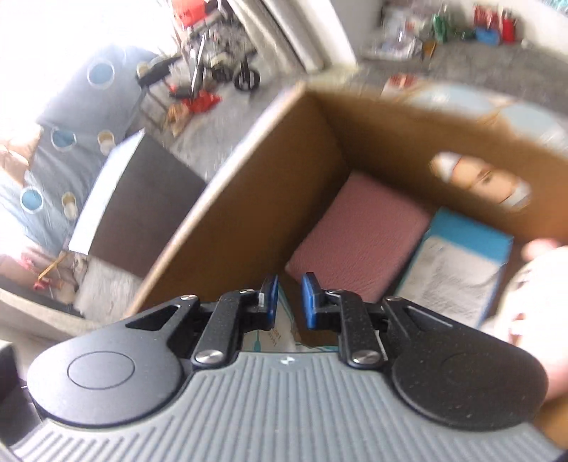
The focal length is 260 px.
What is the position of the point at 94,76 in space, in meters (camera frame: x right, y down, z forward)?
(-1.538, -1.115, 1.452)

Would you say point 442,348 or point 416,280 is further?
point 416,280

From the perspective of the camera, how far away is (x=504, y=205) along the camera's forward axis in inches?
6.05

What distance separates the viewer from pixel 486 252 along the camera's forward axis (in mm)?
173

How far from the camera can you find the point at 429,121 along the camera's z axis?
15.9cm

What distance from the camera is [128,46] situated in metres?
1.527

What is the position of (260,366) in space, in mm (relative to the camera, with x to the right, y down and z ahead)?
(-7, 34, 54)

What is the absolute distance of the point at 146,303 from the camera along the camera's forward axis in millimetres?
185

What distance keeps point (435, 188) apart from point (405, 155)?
4.0 centimetres

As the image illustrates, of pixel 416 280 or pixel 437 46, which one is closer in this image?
pixel 416 280

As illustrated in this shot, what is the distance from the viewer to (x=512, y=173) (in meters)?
0.128

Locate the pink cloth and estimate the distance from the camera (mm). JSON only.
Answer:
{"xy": [359, 242], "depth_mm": 239}

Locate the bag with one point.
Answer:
[280, 331]

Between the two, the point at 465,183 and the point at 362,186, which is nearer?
the point at 465,183

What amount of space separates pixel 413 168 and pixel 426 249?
0.234ft

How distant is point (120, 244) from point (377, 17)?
1.777 metres

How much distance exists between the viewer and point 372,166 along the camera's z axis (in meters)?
0.258

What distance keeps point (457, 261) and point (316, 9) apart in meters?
1.351

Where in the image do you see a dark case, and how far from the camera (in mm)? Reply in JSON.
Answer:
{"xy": [135, 199], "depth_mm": 990}

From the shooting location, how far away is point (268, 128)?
0.215 meters
